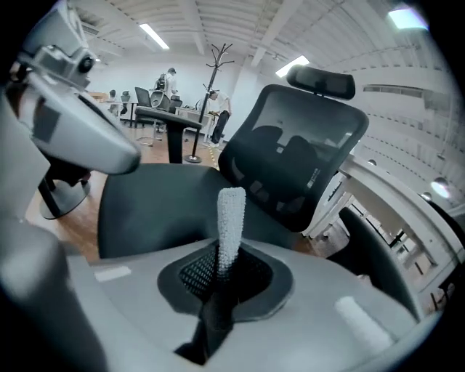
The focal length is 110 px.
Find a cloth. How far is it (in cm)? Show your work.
Position in the image: (231, 214)
Edges: (218, 231), (242, 231)
Span in pixels = 242 - 218 = 24 px
Real span ≈ 2.0 cm
Depth = focal length * real span / span in pixels = 110 * 2.0 / 24 = 9.2 cm
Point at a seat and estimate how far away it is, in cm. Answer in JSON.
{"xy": [160, 195], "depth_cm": 24.2}
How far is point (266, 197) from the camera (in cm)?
41.1
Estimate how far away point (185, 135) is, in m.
2.917
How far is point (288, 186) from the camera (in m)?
0.360
